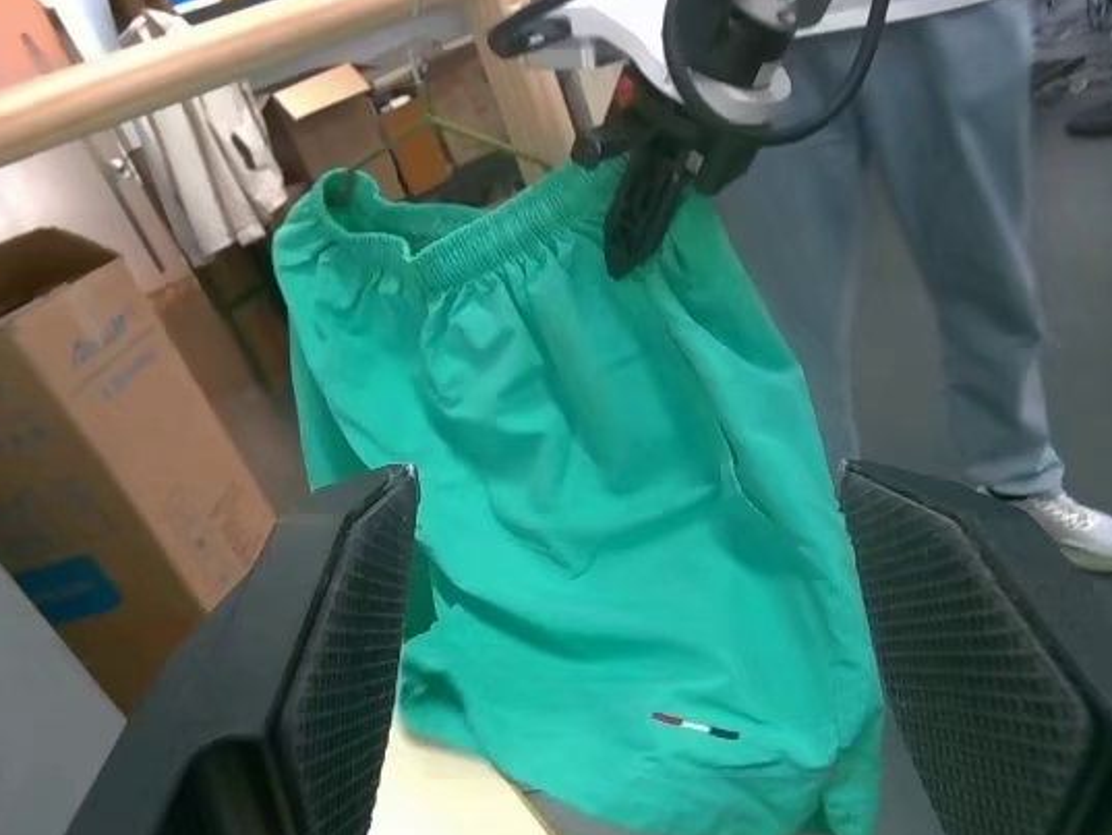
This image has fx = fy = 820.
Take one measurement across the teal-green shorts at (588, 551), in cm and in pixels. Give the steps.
True size ≈ 30.3 cm
Endpoints: (513, 198), (648, 834)
Apparent size = sqrt((648 - 513)^2 + (834 - 198)^2) = 650 px
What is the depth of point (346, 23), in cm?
58.9
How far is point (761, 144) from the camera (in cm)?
33.5
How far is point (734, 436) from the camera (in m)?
0.399
